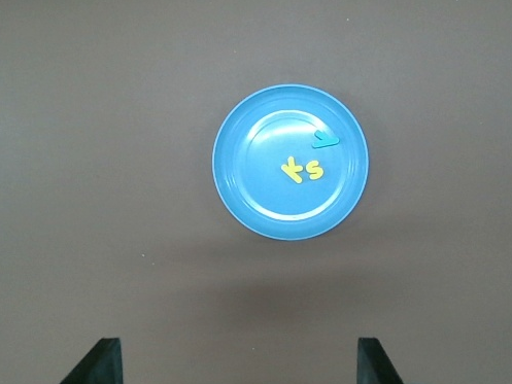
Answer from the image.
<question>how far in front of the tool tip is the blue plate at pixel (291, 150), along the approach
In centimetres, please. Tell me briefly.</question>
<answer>About 36.7 centimetres along the axis.</answer>
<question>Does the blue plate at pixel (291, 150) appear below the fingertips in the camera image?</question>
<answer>No.</answer>
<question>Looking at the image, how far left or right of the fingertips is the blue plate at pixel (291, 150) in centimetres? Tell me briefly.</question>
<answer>Estimate: 4.2 centimetres to the right.</answer>
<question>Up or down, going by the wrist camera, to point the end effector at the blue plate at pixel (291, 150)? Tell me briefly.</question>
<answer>Up, toward the blue plate at pixel (291, 150).</answer>
